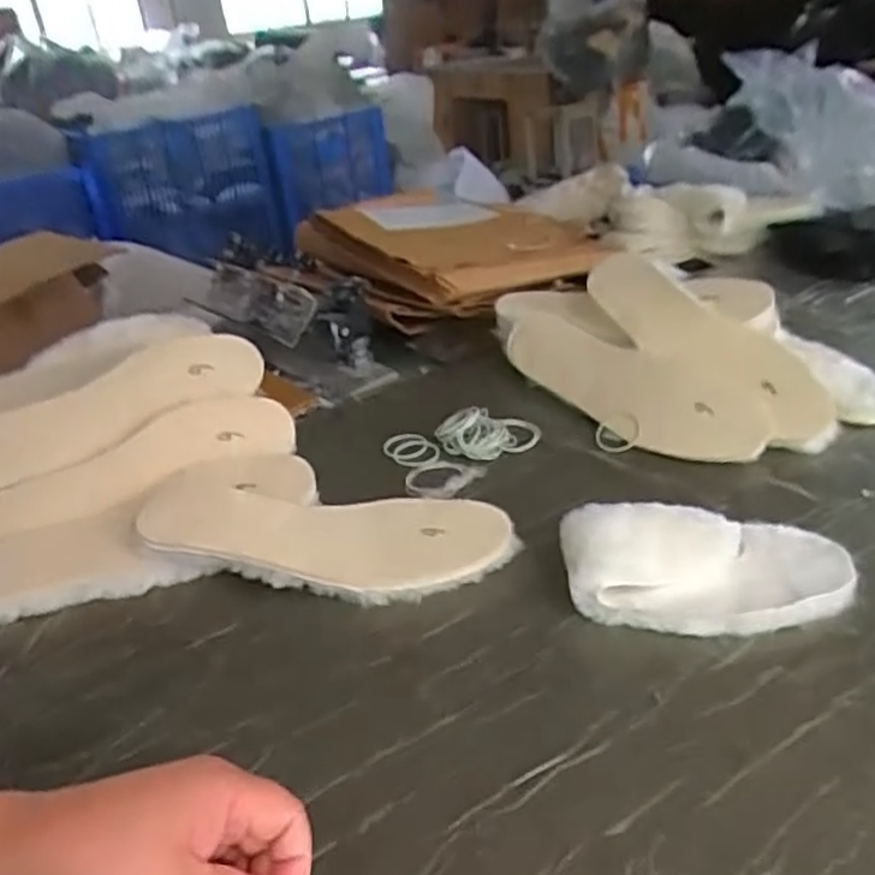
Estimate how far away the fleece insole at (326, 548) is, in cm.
58.7
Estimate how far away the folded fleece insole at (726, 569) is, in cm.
53.2
